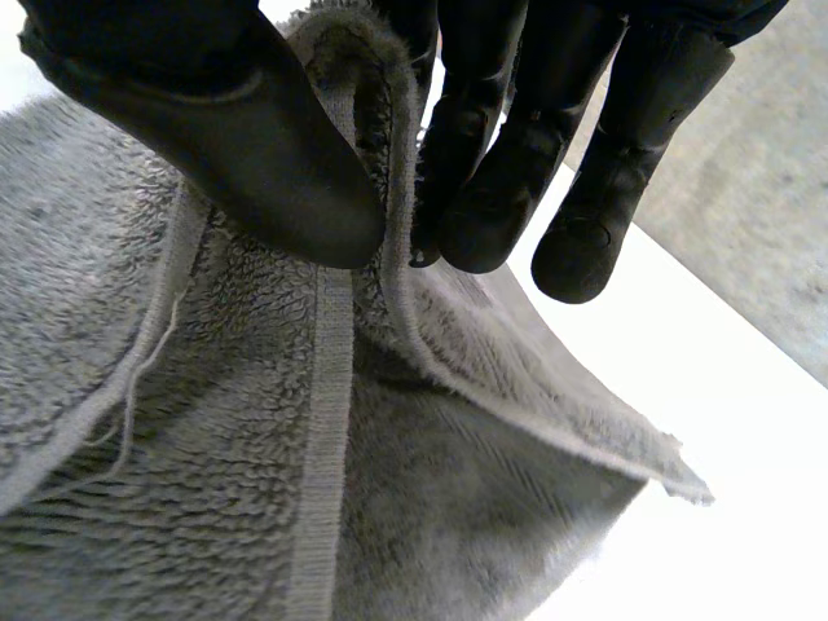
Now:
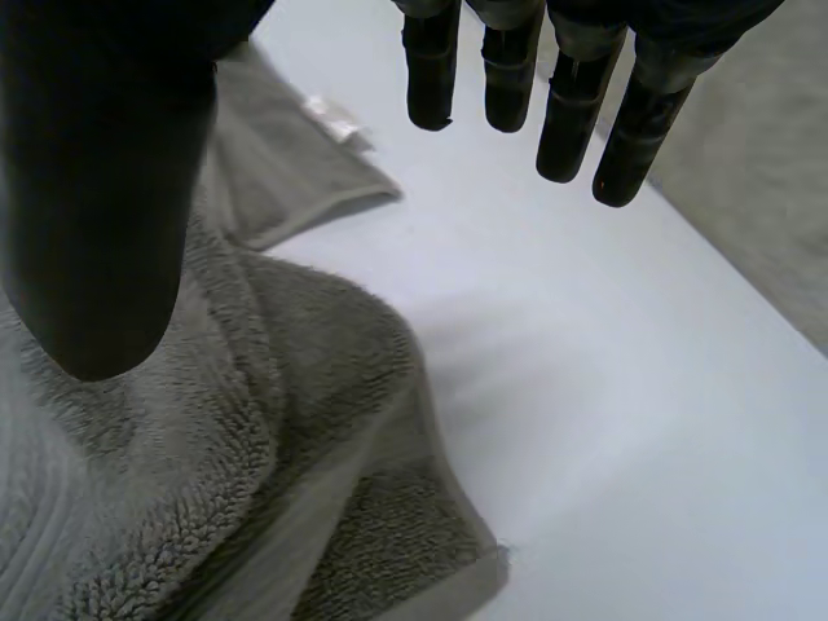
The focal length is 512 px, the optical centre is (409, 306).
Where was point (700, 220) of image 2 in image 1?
[706, 275]
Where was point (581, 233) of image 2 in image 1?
[620, 278]
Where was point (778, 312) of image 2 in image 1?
[782, 351]
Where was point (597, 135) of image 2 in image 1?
hidden
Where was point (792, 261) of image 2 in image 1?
[789, 308]
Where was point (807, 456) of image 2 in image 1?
out of view
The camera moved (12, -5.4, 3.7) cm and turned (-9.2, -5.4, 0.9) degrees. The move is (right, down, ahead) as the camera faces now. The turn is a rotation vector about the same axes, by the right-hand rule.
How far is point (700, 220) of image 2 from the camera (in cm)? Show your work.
In image 1: (706, 275)
Lens distortion: small
Without the rotation = (706, 275) rotated by (9.2, 5.4, -0.9) degrees = (782, 181)
Disparity in x = 782 − 700 = 82 px
Pixels from centre = 782 − 409 = 373 px
Depth = (focal length × move right − pixels from centre × move ahead) / disparity = (512 × 12 − 373 × 3.7) / 82 = (6144 − 1380.1) / 82 = 4763.9 / 82 = 58.1 cm
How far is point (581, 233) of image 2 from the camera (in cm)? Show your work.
In image 1: (620, 278)
Lens distortion: small
Without the rotation = (620, 278) rotated by (9.2, 5.4, -0.9) degrees = (684, 187)
Disparity in x = 684 − 581 = 103 px
Pixels from centre = 684 − 409 = 275 px
Depth = (focal length × move right − pixels from centre × move ahead) / disparity = (512 × 12 − 275 × 3.7) / 103 = (6144 − 1017.5) / 103 = 5126.5 / 103 = 49.8 cm
